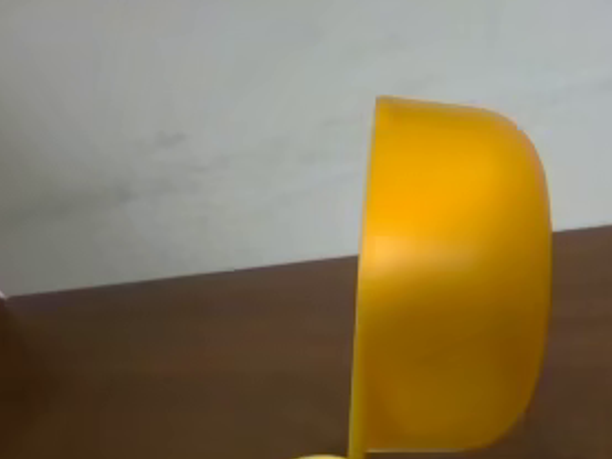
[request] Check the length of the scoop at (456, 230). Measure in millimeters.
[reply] 50 mm
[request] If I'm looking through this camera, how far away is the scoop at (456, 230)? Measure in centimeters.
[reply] 9.4 cm
